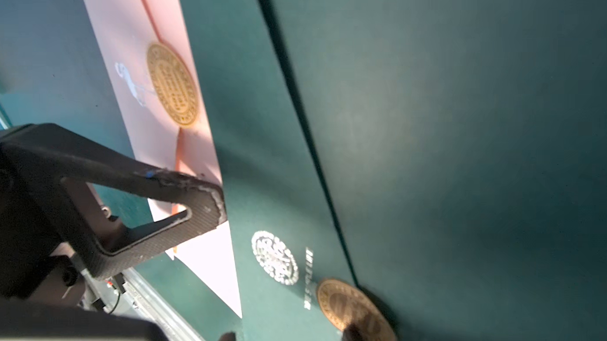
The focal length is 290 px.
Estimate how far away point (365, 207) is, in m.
0.065
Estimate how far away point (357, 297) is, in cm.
8.0
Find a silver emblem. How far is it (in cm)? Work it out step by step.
Location: (273, 255)
Opposite edges: (255, 232), (295, 283)
Apparent span = sqrt((295 - 255)^2 + (283 - 232)^2) = 65 px
Physical span ≈ 2.1 cm
Depth = focal length * physical span / apparent span = 290 * 2.1 / 65 = 9.4 cm
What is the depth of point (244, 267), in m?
0.115
